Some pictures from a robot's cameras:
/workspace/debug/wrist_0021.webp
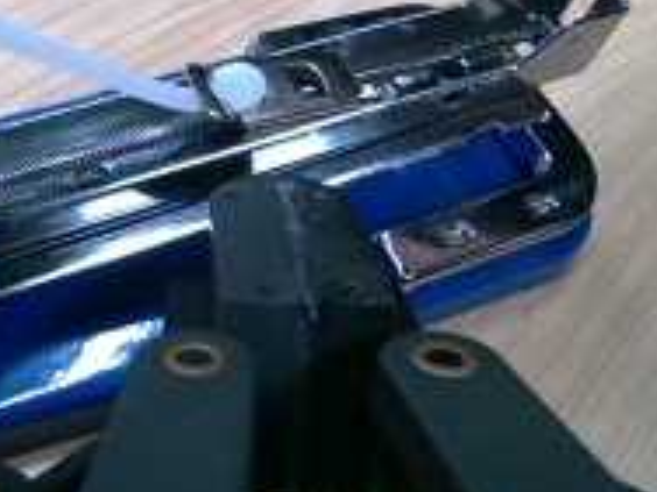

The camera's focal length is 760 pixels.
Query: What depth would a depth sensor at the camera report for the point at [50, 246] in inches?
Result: 3.8 inches
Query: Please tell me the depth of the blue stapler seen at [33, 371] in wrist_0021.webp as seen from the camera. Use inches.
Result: 3.8 inches
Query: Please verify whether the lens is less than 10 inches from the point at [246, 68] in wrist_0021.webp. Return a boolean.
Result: true
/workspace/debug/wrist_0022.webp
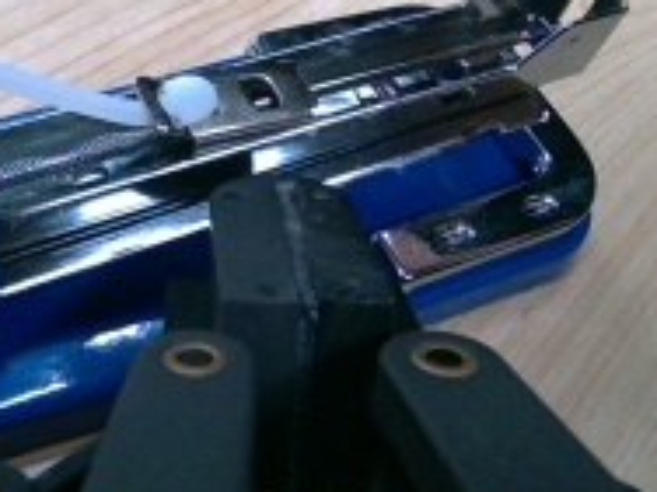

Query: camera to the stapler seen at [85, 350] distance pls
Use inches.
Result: 3.9 inches
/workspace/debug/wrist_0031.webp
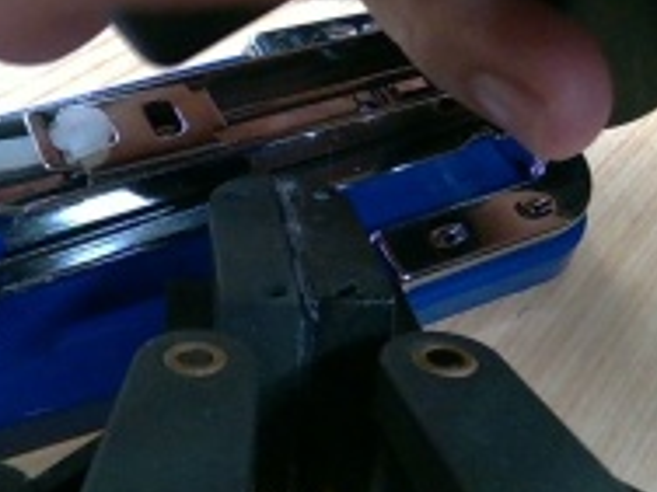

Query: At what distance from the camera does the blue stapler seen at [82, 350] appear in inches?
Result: 3.9 inches
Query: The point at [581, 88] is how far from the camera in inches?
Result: 2.9 inches
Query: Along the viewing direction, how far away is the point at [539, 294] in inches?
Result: 5.6 inches
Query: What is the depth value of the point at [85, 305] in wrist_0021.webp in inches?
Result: 3.9 inches
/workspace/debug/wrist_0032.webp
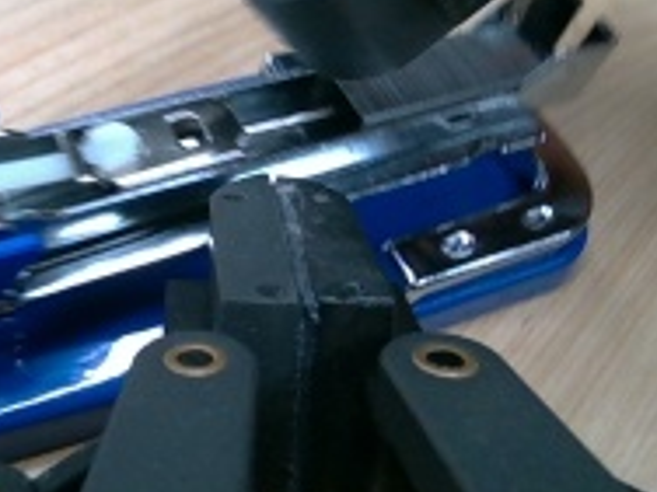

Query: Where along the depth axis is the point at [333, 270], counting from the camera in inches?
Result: 2.8 inches
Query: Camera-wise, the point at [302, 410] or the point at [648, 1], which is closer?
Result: the point at [302, 410]
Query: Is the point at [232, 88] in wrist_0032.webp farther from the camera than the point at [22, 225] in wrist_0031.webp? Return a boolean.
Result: true
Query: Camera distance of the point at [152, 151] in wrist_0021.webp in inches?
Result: 4.0 inches
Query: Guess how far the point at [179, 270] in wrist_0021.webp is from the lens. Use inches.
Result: 4.1 inches
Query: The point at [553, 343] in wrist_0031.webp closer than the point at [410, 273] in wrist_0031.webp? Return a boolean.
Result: false
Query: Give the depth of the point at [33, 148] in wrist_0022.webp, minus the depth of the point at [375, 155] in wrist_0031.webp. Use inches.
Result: -1.1 inches
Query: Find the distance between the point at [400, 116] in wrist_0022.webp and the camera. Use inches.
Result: 4.7 inches
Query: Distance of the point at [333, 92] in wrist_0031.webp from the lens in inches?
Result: 4.6 inches
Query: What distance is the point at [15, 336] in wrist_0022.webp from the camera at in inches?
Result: 3.8 inches
